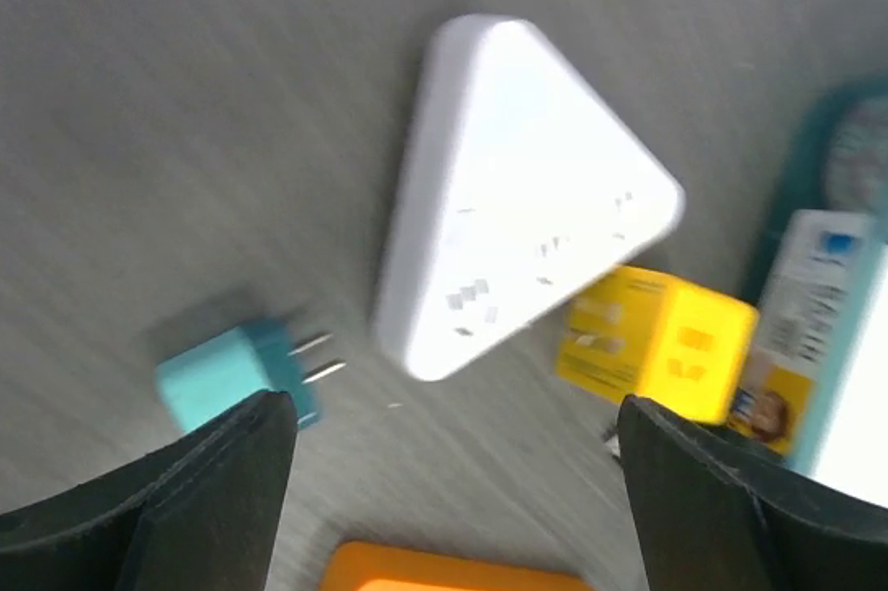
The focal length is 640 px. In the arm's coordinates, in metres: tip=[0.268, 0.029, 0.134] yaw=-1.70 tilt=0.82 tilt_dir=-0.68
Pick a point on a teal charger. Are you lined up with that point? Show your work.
Teal charger: at (247, 359)
Going straight down, the gripper lands at: (309, 320)
Gap right in the picture ≈ -0.028 m
Gap up in the picture ≈ -0.007 m
Picture right, in the arm's axes = (cos(yaw), sin(yaw)) = (cos(-1.70), sin(-1.70)) = (-0.129, -0.992)
Picture up, in the arm's axes = (-sin(yaw), cos(yaw)) = (0.992, -0.129)
Move = gap right × picture right + gap up × picture up = -0.028 × (-0.129, -0.992) + (-0.007) × (0.992, -0.129) = (-0.003, 0.029) m
New position = tip + move = (0.268, 0.029) + (-0.003, 0.029) = (0.265, 0.058) m
Distance to move = √((-0.003)² + 0.029²) = 0.029 m
Lined up (within 0.02 m)? 0.029 ≥ 0.02, so no
